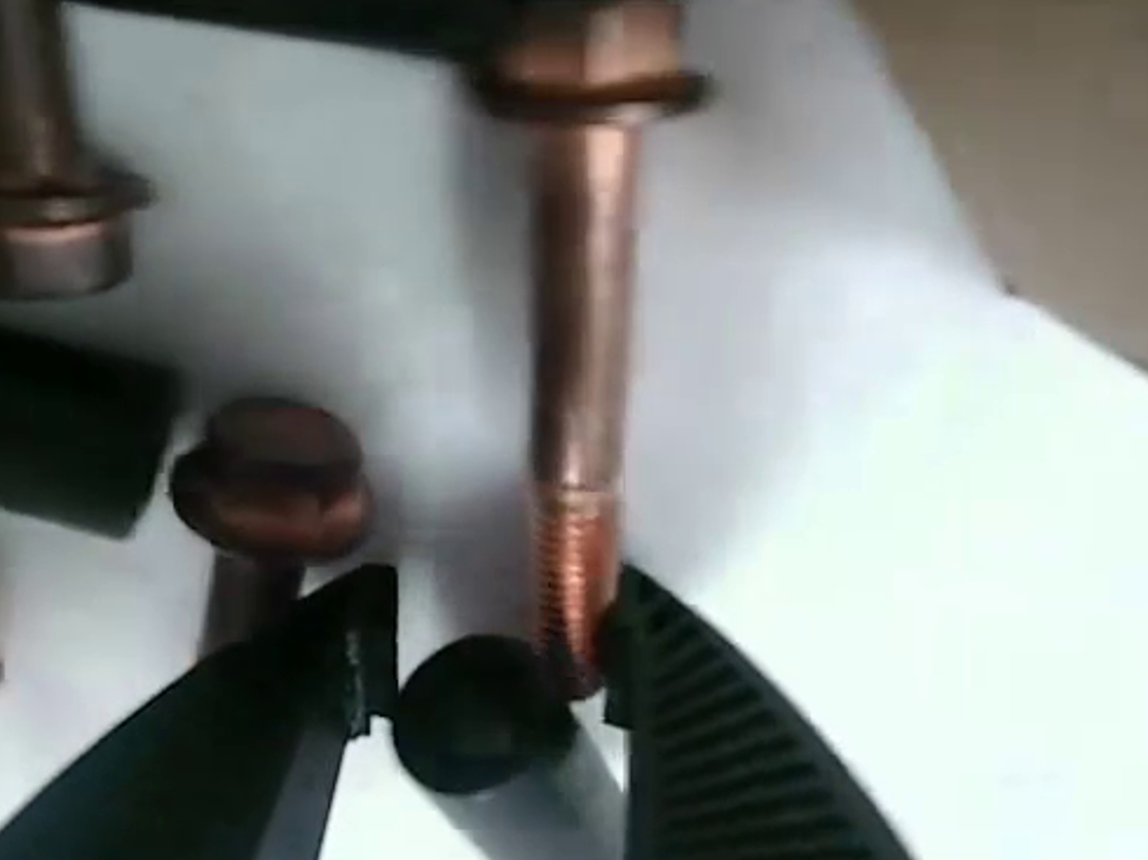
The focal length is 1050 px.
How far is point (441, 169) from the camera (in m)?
0.103
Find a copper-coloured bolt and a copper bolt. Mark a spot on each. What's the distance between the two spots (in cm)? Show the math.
Copper-coloured bolt: at (272, 488), depth: about 10.6 cm
Copper bolt: at (43, 209), depth: about 9.4 cm
Offset in the image plane: about 3.1 cm
Depth offset = 10.6 - 9.4 = 1.2 cm
Straight-line distance = sqrt(offset in the image plane^2 + depth offset^2) = sqrt(3.1^2 + 1.2^2) = 3.3 cm
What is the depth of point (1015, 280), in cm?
10.6
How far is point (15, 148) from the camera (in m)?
0.094
